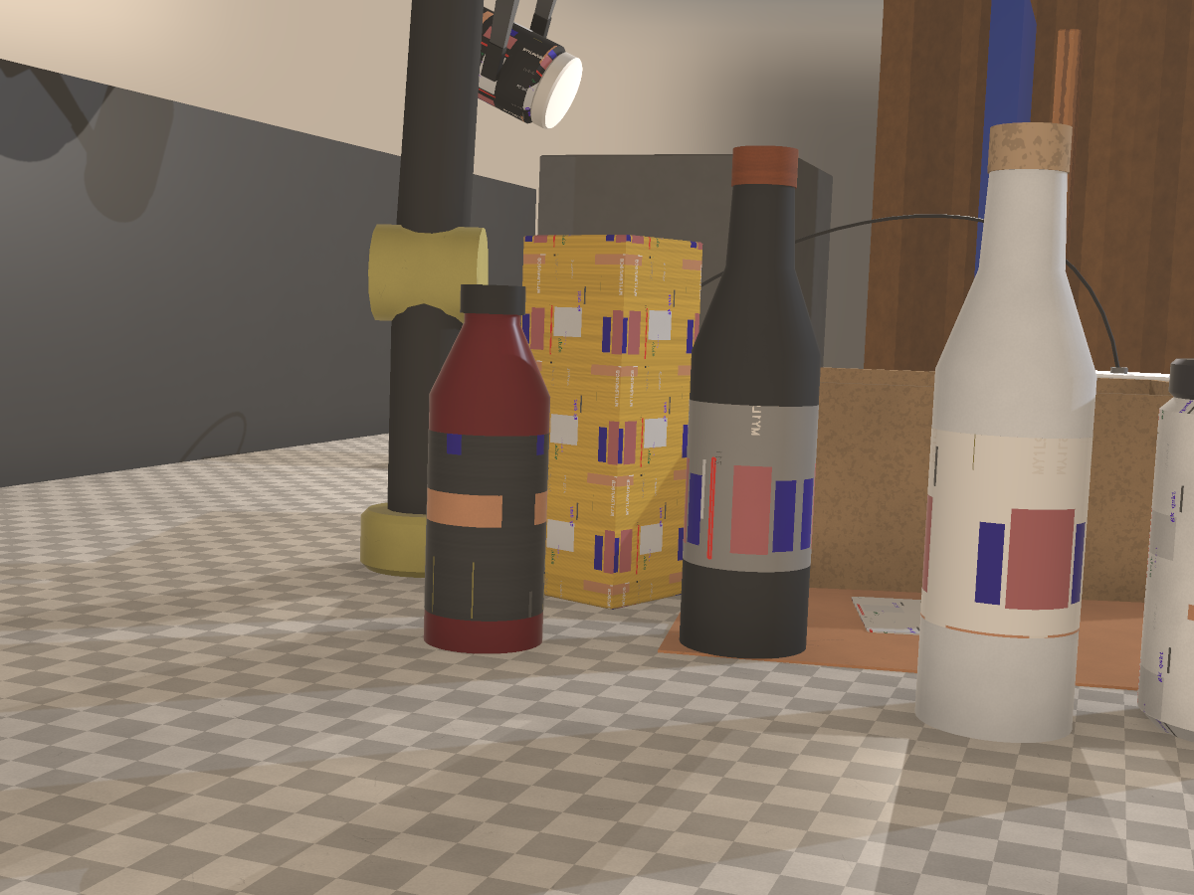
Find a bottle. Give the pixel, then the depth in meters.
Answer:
(1010,466), 0.512 meters

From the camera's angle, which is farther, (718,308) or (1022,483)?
(718,308)

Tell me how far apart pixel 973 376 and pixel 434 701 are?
24.3 cm

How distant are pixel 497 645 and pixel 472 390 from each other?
0.12 metres

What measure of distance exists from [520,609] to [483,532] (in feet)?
0.13

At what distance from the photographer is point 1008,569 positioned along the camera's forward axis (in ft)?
1.69

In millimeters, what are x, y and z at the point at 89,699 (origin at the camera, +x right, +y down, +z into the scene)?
(-195, 97, 533)

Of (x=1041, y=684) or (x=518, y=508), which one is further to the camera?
(x=518, y=508)

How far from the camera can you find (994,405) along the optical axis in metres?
0.51

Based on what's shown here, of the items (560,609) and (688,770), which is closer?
(688,770)

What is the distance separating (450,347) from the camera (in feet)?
2.63

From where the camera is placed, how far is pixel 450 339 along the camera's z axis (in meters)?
0.80

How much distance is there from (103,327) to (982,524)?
0.90 m

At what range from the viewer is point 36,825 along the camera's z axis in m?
0.41

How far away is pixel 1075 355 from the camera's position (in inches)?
20.24

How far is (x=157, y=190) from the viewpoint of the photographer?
1.25m

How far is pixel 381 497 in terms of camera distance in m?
1.12

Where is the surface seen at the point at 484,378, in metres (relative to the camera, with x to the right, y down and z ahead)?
(-0.050, -0.031, 0.617)
